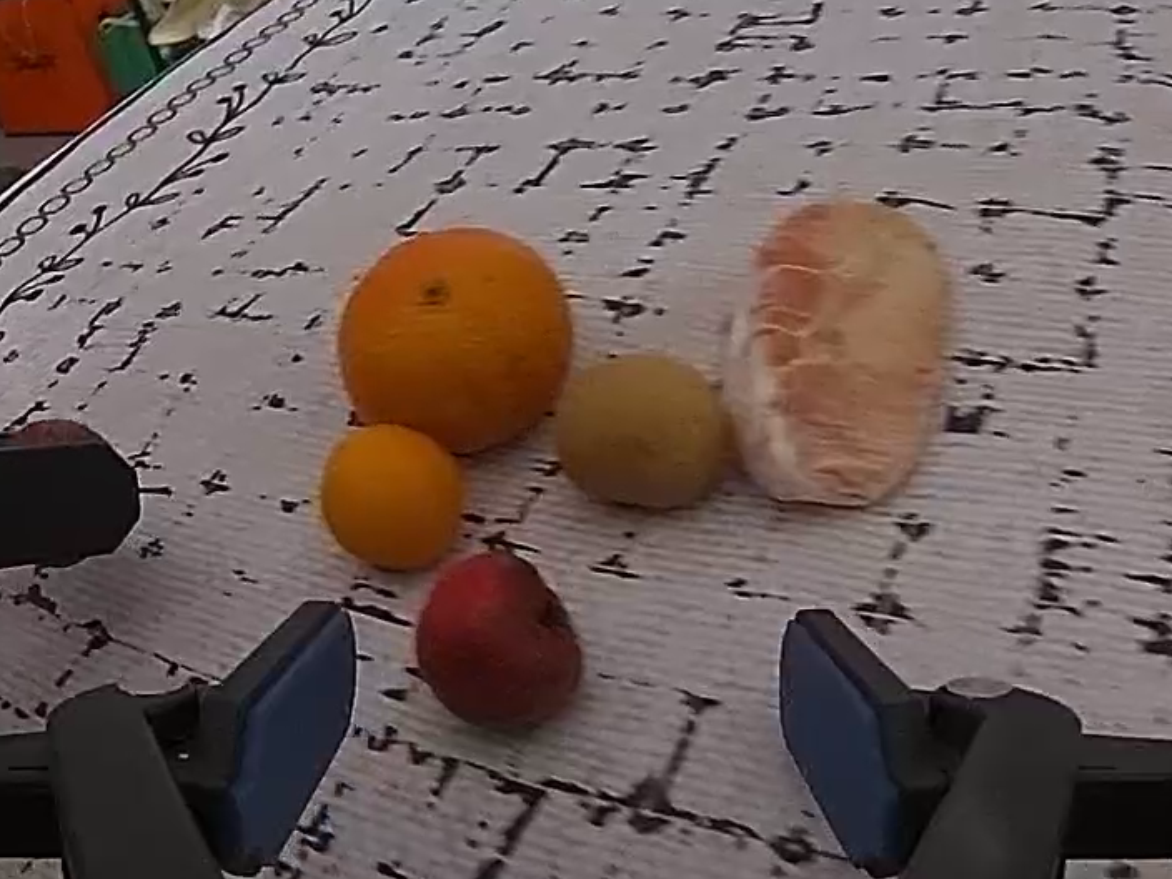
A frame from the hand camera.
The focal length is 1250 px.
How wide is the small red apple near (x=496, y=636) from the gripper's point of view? Around 2.3 cm.
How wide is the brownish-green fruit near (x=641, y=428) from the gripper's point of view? Around 3.0 cm.
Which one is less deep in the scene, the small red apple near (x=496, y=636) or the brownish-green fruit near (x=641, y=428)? The small red apple.
